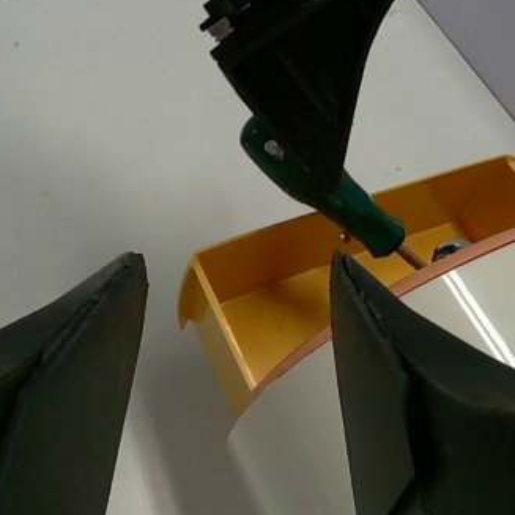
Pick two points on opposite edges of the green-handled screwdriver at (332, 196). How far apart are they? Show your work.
Real size ≈ 2.2 cm
Edge pixels: (322, 212), (348, 175)
Size in the image = √((348 - 322)² + (212 - 175)²) = 45 px
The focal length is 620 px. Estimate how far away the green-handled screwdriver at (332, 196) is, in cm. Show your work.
Depth = focal length × real size / size in the image = 620 × 2.2 / 45 = 30.3 cm
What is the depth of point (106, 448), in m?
0.114
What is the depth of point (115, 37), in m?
0.663
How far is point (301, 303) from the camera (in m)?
0.362
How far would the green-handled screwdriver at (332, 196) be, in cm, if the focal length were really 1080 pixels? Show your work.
Depth = focal length × real size / size in the image = 1080 × 2.2 / 45 = 52.8 cm
